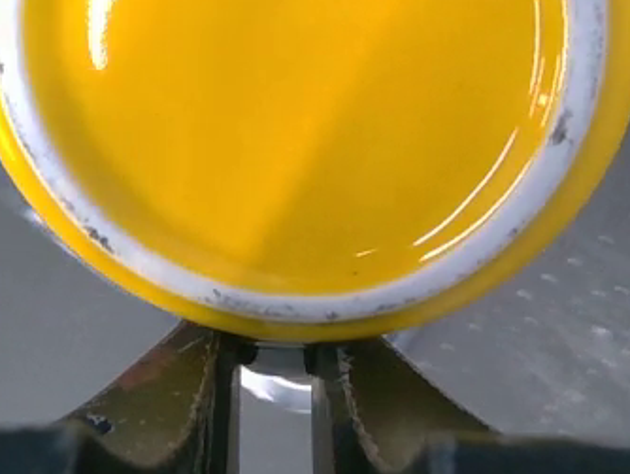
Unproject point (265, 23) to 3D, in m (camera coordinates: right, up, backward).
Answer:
(-0.006, 0.024, -0.081)

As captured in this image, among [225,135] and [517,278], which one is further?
[517,278]

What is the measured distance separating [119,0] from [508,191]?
0.050m

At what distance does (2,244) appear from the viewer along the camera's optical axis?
355 millimetres

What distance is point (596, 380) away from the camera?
0.305 meters

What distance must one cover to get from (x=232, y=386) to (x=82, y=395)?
0.959ft

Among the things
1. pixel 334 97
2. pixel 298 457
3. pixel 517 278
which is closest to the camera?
pixel 298 457

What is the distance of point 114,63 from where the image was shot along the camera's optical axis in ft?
0.275

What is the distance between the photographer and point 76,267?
0.348 metres

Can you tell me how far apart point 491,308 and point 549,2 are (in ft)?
0.795

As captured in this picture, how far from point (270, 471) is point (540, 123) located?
4.8 centimetres

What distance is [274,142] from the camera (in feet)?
0.284

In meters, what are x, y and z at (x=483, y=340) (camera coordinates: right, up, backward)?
(0.070, -0.043, -0.312)

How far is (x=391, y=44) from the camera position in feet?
0.265

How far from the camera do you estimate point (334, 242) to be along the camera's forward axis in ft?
0.300

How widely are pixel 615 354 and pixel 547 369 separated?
0.089ft

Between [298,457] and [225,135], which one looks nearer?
[298,457]

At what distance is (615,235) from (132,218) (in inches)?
9.82

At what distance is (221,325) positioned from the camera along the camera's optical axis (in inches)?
3.85

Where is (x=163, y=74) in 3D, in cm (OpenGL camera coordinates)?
(-1.8, 1.9, -8.4)

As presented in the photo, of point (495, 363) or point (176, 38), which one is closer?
point (176, 38)

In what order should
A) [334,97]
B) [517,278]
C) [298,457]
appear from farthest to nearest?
[517,278] > [334,97] > [298,457]

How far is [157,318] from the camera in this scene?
34.2 centimetres
